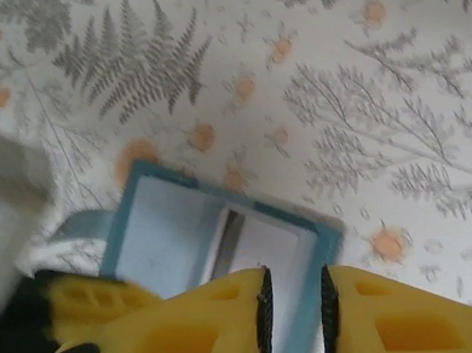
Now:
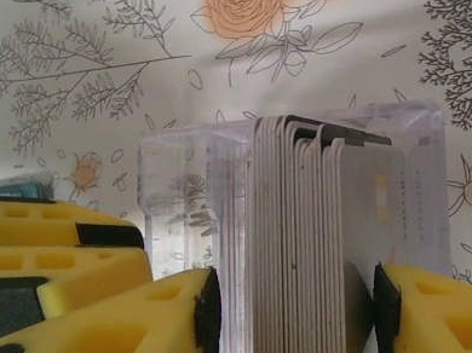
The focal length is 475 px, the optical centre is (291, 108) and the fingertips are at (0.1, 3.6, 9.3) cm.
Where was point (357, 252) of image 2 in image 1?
out of view
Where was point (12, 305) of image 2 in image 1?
out of view
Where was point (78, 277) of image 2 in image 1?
out of view
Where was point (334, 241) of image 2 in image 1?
out of view
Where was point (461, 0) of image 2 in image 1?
out of view
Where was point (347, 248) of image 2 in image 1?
out of view
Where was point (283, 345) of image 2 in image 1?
out of view
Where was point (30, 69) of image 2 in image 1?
[349, 118]
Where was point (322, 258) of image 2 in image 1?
out of view
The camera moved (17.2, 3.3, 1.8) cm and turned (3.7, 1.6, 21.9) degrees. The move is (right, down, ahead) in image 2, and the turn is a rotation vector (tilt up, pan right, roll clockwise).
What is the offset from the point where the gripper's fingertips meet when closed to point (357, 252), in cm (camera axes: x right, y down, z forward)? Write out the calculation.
Match in image 1: out of view, so can't triangulate
Depth ~ 9.6 cm
Right of the camera = (x - centre x) * depth / focal length = (357 - 291) * 9.6 / 475 = 1.3 cm
Down from the camera = (y - centre y) * depth / focal length = (252 - 108) * 9.6 / 475 = 2.9 cm
From the fingertips = (right, down, depth) - fingertips = (1.3, 2.9, 9.6) - (0.1, 3.6, 9.3) = (1.2, -0.7, 0.3) cm
Between the fingers? yes
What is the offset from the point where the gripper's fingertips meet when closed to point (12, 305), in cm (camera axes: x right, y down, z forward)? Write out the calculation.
Match in image 1: out of view, so can't triangulate
Depth ~ 11.1 cm
Right of the camera = (x - centre x) * depth / focal length = (12 - 291) * 11.1 / 475 = -6.5 cm
Down from the camera = (y - centre y) * depth / focal length = (305 - 108) * 11.1 / 475 = 4.6 cm
From the fingertips = (right, down, depth) - fingertips = (-6.5, 4.6, 11.1) - (0.1, 3.6, 9.3) = (-6.6, 1.0, 1.8) cm
Between the fingers? no
